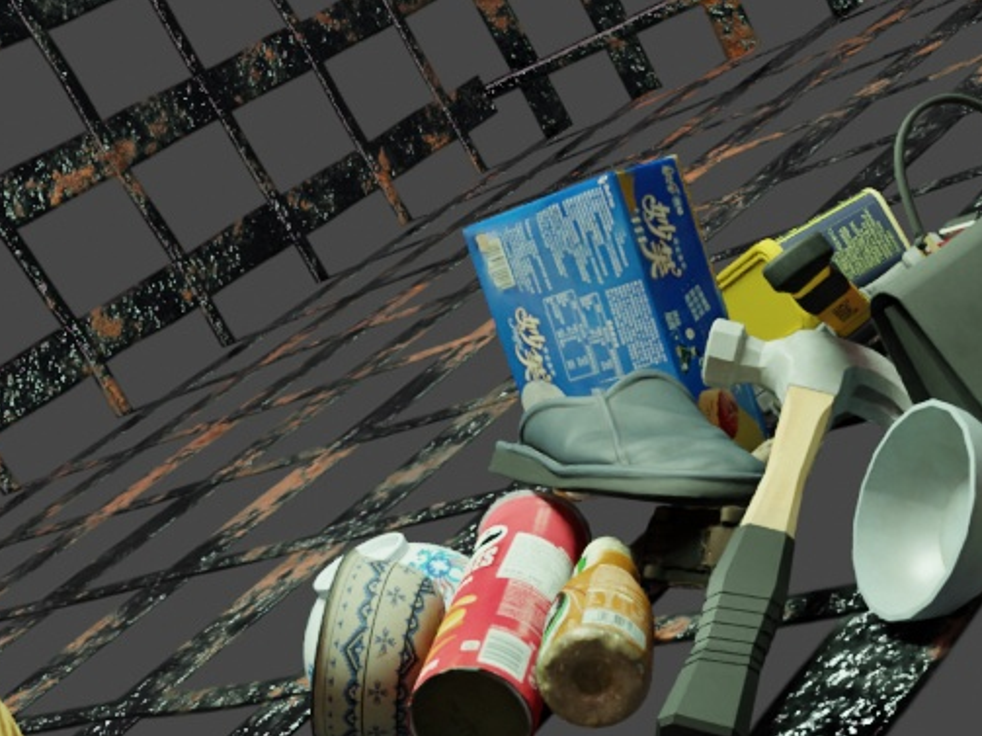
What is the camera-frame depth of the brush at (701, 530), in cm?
113.6
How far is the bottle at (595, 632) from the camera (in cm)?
97.7
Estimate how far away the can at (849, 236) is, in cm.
134.8
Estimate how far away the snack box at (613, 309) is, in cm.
121.0
